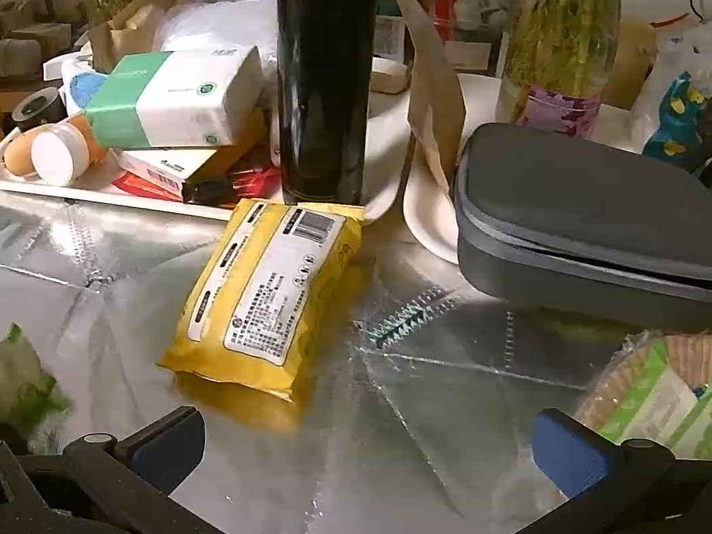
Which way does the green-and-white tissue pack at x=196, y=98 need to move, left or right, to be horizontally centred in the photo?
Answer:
Right.
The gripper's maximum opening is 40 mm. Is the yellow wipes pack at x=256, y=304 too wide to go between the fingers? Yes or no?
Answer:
Yes.
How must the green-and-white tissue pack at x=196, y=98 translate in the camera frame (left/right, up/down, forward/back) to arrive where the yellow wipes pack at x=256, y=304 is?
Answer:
64 mm to the right; 150 mm down; 60 mm back.
